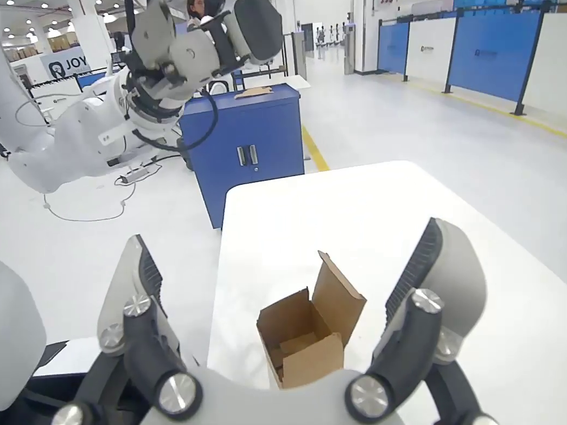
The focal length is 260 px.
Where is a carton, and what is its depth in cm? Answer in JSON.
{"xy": [303, 335], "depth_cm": 35.6}
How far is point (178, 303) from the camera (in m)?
1.45
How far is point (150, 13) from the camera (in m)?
0.20
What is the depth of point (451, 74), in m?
3.97
